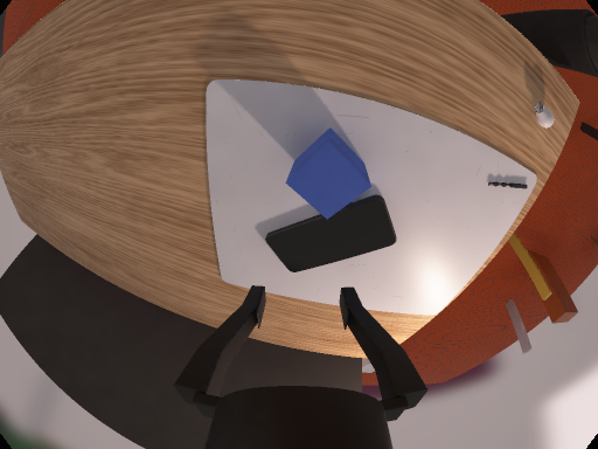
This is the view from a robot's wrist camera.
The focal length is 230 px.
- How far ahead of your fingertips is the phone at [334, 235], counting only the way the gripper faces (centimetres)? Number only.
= 9.6
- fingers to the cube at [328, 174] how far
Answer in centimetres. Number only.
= 9.4
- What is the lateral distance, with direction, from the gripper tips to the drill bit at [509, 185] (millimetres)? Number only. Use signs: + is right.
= +240
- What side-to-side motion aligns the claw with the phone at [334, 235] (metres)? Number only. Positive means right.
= +0.035
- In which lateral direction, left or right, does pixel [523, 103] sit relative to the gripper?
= right
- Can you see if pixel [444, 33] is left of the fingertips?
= no
